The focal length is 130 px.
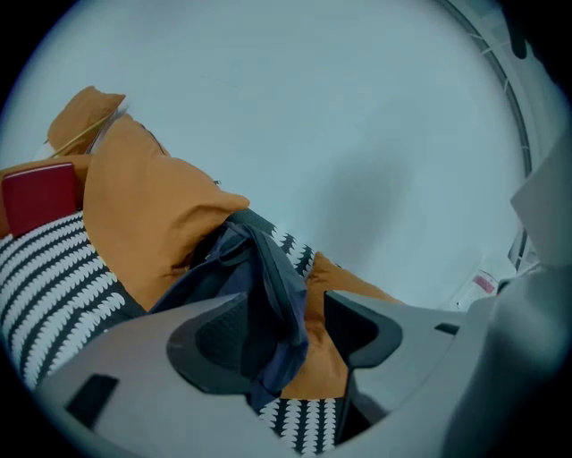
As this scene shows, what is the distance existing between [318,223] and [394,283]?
1.454ft

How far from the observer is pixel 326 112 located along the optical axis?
0.287 m

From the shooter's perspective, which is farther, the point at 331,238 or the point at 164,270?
the point at 331,238

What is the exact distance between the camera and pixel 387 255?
0.415 meters

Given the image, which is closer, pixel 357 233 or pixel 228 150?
pixel 228 150

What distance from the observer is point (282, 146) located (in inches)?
12.77

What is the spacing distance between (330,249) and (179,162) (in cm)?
45.5

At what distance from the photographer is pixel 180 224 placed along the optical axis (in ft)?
0.560

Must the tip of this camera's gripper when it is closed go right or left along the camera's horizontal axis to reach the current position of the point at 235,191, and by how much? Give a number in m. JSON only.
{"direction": "left", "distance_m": 0.156}

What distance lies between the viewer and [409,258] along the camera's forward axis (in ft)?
1.358

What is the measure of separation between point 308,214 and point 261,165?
190 mm

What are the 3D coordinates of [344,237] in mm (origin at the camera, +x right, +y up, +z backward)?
(181, -29, -402)

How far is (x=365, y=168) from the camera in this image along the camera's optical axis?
0.332m

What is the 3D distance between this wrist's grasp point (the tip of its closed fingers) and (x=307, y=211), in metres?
0.294

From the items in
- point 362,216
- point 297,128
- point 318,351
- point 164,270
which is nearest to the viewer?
point 164,270

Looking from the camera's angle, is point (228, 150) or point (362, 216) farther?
point (362, 216)

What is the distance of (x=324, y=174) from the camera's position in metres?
0.346

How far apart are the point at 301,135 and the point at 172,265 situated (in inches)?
15.83

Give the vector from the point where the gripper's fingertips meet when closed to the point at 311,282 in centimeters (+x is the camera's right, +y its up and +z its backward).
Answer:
(5.1, -7.6, -19.7)

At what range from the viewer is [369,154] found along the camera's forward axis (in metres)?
0.318

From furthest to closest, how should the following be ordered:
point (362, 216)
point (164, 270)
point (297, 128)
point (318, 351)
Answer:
1. point (362, 216)
2. point (297, 128)
3. point (318, 351)
4. point (164, 270)

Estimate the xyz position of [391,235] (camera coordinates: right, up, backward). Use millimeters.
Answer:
(353, -26, -391)

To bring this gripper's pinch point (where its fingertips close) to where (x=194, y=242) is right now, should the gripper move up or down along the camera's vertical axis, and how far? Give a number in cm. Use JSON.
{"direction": "up", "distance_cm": 2.9}

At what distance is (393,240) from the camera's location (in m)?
0.395

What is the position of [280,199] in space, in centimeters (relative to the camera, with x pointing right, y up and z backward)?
(-1.8, 8.1, -37.2)

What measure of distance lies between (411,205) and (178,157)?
2.537 ft

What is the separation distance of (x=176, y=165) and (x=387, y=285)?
77.6 centimetres
